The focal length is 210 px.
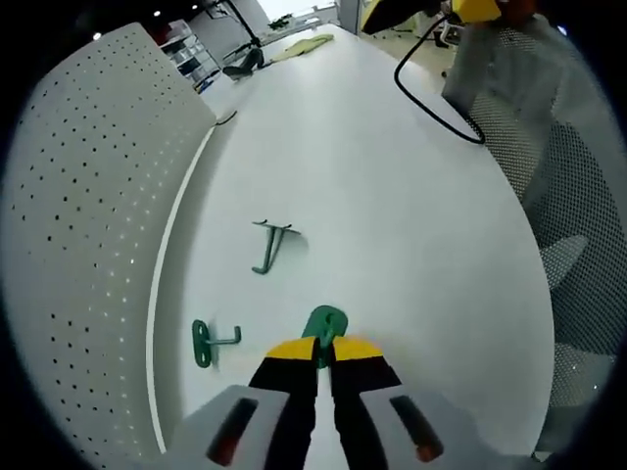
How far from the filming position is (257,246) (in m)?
0.18

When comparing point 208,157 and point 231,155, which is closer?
point 231,155

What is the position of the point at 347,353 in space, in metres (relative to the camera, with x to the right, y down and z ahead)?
(0.012, 0.048, 0.078)

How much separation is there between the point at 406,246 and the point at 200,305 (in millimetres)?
196

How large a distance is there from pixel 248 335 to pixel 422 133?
0.25 m

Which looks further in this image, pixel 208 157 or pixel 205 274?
pixel 208 157

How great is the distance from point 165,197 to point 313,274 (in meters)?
0.27

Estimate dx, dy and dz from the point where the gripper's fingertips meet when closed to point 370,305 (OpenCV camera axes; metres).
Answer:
(0.037, -0.007, 0.005)

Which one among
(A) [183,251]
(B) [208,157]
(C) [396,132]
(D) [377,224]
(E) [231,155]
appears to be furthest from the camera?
(B) [208,157]

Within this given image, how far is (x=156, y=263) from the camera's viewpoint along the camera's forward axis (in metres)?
0.23

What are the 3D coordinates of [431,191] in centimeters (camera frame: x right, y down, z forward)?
(9.1, -3.9, 14.7)

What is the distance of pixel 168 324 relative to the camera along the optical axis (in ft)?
0.60

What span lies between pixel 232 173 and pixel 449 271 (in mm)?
265

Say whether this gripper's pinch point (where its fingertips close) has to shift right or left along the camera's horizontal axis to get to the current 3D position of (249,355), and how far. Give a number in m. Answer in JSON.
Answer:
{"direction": "left", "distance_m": 0.053}

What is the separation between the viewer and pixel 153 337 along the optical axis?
0.606ft

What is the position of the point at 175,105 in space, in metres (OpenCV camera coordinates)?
(-0.272, -0.255, 0.259)

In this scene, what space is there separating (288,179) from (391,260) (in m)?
0.13

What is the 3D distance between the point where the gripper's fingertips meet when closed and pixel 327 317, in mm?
9

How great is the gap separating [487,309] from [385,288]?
77mm

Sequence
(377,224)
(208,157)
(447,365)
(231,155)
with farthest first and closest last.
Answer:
(208,157)
(231,155)
(377,224)
(447,365)

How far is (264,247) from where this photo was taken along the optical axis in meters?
0.18

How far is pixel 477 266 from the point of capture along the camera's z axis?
11.2cm

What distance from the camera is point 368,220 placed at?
0.15 metres

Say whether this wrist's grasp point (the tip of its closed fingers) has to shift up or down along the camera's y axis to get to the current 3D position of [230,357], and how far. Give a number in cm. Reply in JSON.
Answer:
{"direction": "down", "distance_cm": 5.0}

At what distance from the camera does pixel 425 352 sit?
4.06 inches

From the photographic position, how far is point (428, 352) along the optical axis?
0.10 metres

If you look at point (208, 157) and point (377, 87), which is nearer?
point (377, 87)
